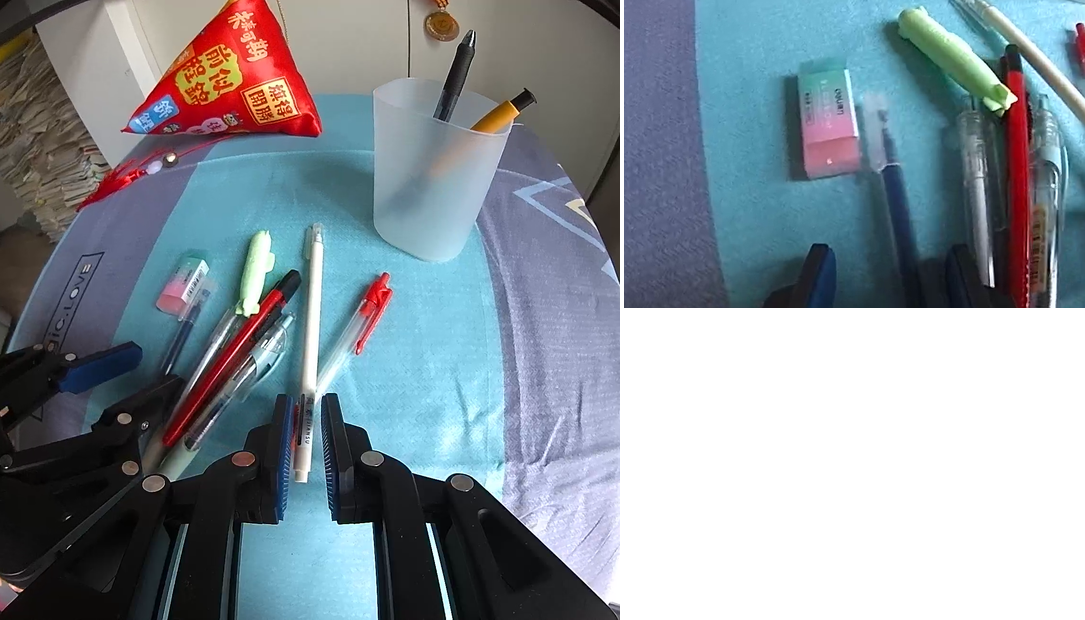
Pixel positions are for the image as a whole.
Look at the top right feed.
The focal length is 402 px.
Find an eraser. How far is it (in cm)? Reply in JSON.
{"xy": [829, 128], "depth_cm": 13.8}
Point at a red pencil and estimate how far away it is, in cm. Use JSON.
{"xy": [1017, 174], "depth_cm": 13.0}
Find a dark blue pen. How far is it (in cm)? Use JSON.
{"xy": [903, 226], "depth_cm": 13.2}
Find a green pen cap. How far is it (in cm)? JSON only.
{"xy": [955, 59], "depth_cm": 15.1}
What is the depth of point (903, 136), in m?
0.149
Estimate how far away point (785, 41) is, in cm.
17.3
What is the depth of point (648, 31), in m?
0.178
